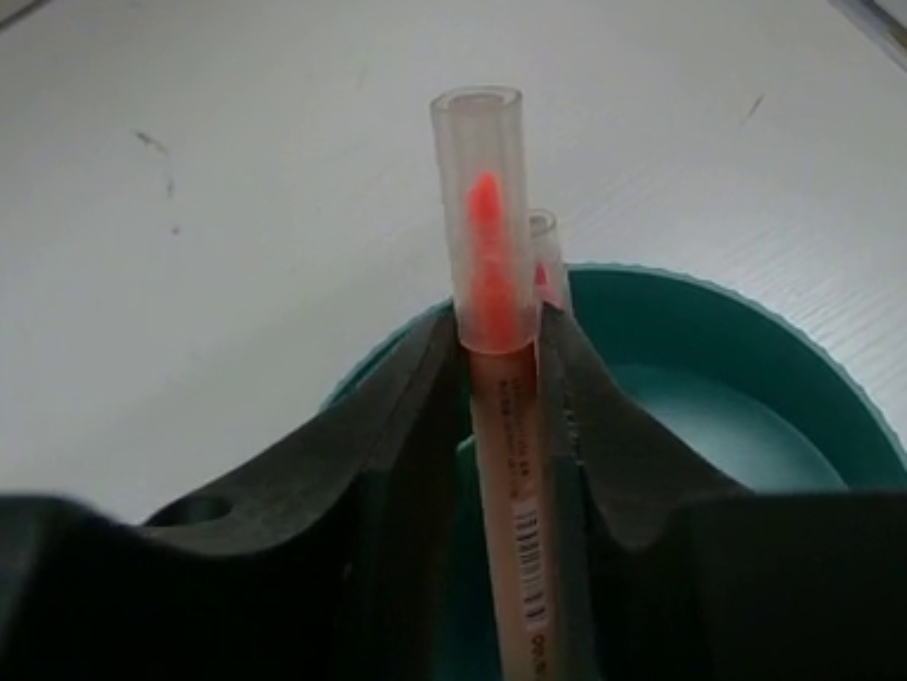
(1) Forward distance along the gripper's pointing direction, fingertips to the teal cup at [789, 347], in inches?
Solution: 1.2 in in the pointing direction.
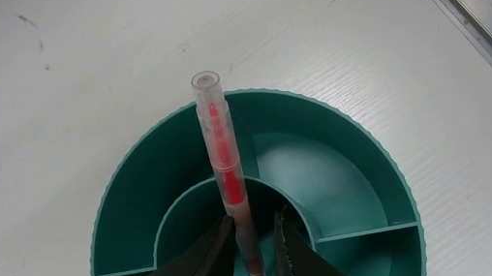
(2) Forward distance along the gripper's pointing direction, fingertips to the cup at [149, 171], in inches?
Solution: 1.8 in in the pointing direction.
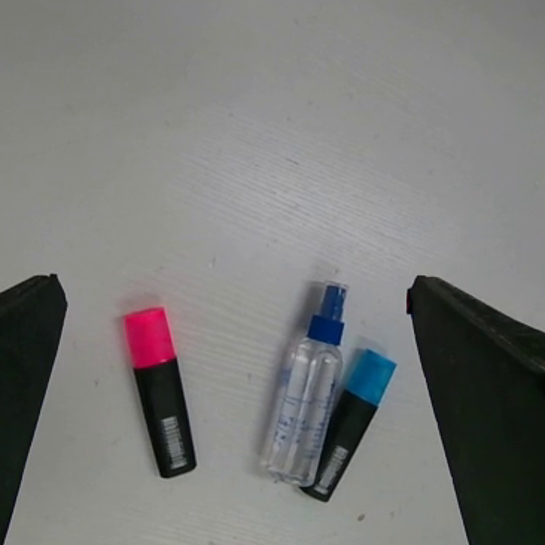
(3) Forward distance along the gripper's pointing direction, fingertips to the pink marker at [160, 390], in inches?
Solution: 2.5 in in the pointing direction.
